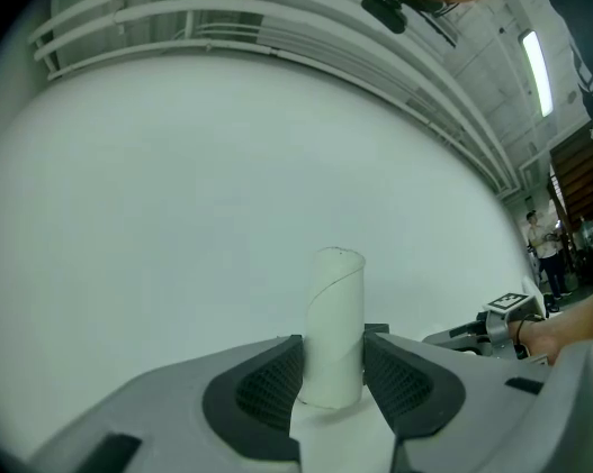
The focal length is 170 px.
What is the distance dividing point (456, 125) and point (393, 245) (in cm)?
186.1

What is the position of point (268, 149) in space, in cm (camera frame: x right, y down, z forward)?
(-8.5, -24.8, 46.9)

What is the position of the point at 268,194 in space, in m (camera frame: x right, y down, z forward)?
(-0.066, -0.097, 0.397)

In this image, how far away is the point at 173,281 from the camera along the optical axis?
0.266 m

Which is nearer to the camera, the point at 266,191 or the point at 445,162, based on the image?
the point at 266,191

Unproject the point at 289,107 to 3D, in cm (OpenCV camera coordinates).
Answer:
(-4.5, -53.4, 62.4)

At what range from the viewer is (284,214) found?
0.386 meters

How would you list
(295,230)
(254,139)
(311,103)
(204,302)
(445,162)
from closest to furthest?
1. (204,302)
2. (295,230)
3. (254,139)
4. (311,103)
5. (445,162)

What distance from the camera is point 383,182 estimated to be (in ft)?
1.894

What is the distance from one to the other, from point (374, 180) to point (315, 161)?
229 mm

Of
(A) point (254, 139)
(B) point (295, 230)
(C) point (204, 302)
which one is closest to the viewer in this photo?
(C) point (204, 302)

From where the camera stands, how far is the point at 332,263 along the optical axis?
0.112 metres

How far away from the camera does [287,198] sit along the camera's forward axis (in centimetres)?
41.0

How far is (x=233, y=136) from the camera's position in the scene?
18.07 inches

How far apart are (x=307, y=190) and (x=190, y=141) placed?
13.80 inches

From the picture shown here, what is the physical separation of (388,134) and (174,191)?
1066mm

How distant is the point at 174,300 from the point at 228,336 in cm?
11.0

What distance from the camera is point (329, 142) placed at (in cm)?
58.2

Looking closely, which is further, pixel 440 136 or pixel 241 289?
pixel 440 136

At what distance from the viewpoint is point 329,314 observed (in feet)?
0.338

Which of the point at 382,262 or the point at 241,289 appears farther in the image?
the point at 382,262

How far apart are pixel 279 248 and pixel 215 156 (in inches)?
11.54

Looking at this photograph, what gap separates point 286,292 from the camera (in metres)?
0.310
